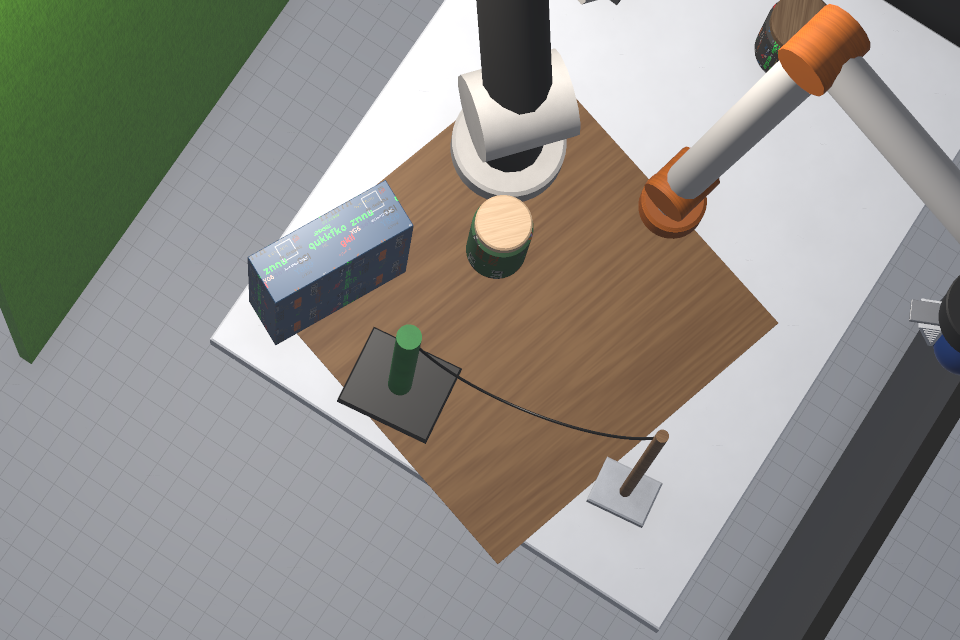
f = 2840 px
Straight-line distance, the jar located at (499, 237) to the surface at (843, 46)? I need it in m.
0.63 meters
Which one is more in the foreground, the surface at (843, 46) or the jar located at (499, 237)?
The surface at (843, 46)
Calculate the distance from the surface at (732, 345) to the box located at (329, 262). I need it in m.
0.49 meters
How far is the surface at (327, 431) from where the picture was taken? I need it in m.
3.97 meters
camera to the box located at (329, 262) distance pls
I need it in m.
2.93 meters
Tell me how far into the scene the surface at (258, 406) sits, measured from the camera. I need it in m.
3.97 meters
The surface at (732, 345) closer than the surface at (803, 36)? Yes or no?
No
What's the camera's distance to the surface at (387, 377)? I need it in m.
3.08 meters
